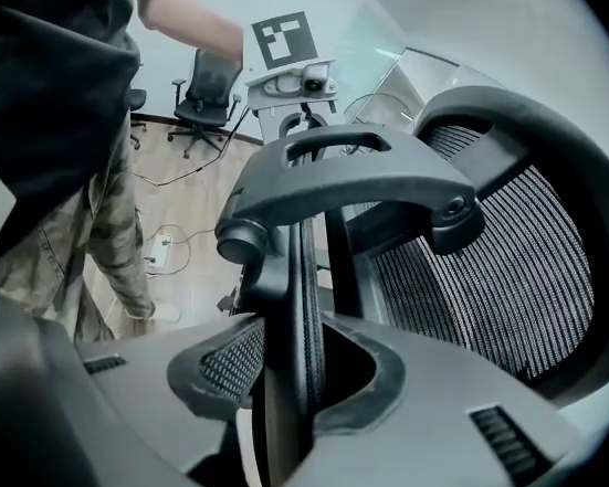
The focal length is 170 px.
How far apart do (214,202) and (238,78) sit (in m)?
1.525

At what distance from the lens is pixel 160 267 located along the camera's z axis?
0.835m

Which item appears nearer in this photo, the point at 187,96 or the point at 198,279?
the point at 198,279

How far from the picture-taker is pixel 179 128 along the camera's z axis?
151.3 centimetres

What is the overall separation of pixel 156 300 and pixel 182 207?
0.751 m

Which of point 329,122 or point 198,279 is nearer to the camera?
point 329,122

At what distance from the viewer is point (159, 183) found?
108.7 cm

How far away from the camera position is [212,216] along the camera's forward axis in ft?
4.037

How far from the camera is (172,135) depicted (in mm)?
1367

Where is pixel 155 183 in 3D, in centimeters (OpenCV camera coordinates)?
(-128.2, -49.8, 105.9)

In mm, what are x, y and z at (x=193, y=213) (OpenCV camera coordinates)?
(-879, -229, 1149)

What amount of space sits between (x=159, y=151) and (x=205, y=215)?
100.0 centimetres

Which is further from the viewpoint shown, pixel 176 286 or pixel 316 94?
pixel 176 286

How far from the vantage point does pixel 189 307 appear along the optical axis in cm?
84.7

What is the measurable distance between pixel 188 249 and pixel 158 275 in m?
0.269

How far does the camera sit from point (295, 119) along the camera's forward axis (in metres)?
0.165

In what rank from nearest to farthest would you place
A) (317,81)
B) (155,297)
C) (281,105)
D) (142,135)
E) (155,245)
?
(317,81), (281,105), (155,297), (155,245), (142,135)

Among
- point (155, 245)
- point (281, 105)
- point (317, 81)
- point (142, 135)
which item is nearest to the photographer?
point (317, 81)

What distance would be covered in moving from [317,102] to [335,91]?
23 millimetres

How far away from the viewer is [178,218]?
3.461 feet

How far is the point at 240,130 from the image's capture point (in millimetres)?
1945

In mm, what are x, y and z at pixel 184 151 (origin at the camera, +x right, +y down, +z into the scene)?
(-1300, -989, 1383)

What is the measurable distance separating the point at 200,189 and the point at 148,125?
1381 millimetres
